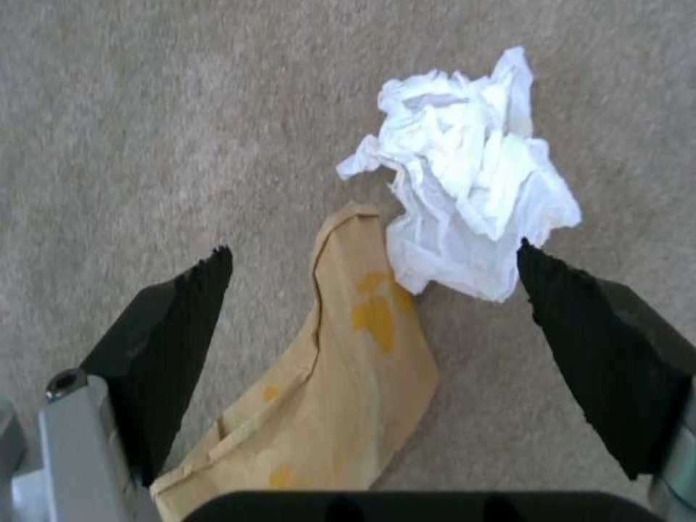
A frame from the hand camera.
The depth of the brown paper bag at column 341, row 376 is 158 millimeters.
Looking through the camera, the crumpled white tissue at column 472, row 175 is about 178 millimeters away.
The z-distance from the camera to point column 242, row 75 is 256 millimeters.
